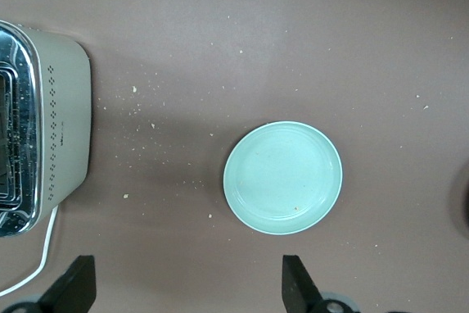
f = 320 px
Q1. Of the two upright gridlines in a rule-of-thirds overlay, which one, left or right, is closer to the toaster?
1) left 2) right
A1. 1) left

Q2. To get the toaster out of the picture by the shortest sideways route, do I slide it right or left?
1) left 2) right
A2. 1) left

